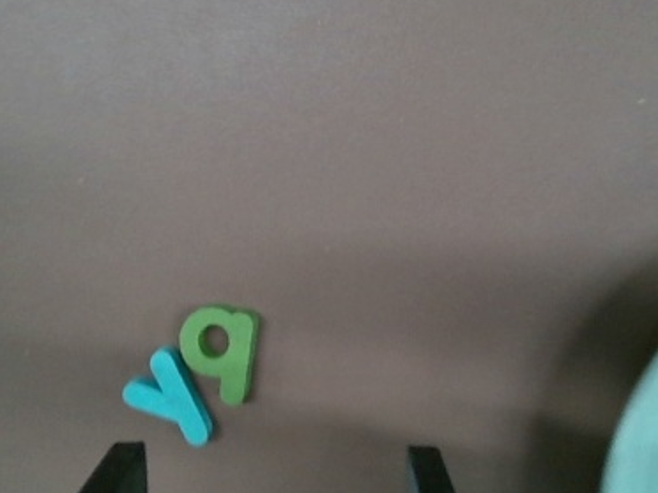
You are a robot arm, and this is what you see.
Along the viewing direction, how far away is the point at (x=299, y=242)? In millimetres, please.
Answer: 228 mm
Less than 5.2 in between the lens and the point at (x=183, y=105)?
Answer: no
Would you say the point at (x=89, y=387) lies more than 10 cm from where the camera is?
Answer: yes
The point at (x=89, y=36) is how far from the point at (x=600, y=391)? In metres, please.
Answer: 0.205 m
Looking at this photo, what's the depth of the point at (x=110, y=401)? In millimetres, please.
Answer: 243 mm
